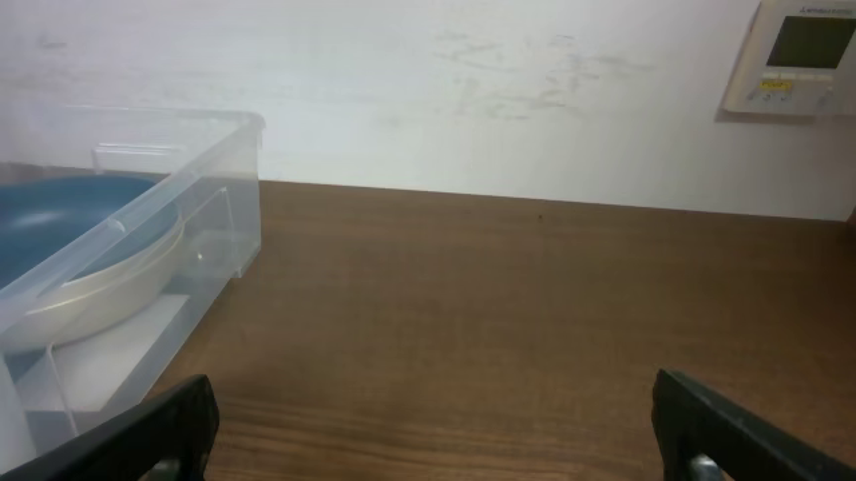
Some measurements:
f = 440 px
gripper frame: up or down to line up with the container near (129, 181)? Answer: down
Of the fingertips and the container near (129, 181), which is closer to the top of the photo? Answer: the container near (129, 181)
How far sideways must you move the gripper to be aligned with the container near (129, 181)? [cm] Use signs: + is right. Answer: -28.6
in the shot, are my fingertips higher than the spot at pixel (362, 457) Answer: yes
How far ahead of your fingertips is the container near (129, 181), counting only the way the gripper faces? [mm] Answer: 325
